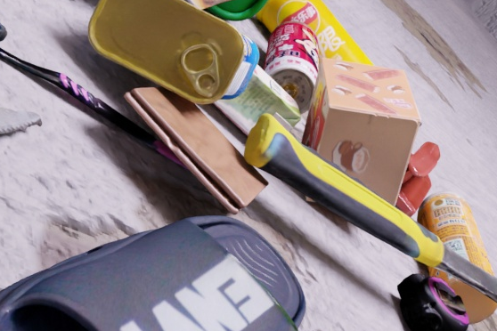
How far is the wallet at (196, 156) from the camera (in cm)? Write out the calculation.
Edge pixels: (142, 87), (251, 202)
True size ≈ 10.6 cm
Size in the image = sqrt((251 - 142)^2 + (202 - 87)^2) = 158 px
Focal length ≈ 820 px
Distance from the camera = focal length * true size / size in the image = 820 * 10.6 / 158 = 55.0 cm
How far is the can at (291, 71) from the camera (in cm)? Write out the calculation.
Edge pixels: (311, 29), (297, 106)
True size ≈ 7.7 cm
Size in the image = sqrt((311 - 297)^2 + (106 - 29)^2) = 78 px
Distance from the camera = focal length * true size / size in the image = 820 * 7.7 / 78 = 80.9 cm
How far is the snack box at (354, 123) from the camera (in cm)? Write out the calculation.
Edge pixels: (402, 70), (372, 192)
True size ≈ 10.7 cm
Size in the image = sqrt((402 - 372)^2 + (192 - 70)^2) = 126 px
Distance from the camera = focal length * true size / size in the image = 820 * 10.7 / 126 = 69.6 cm
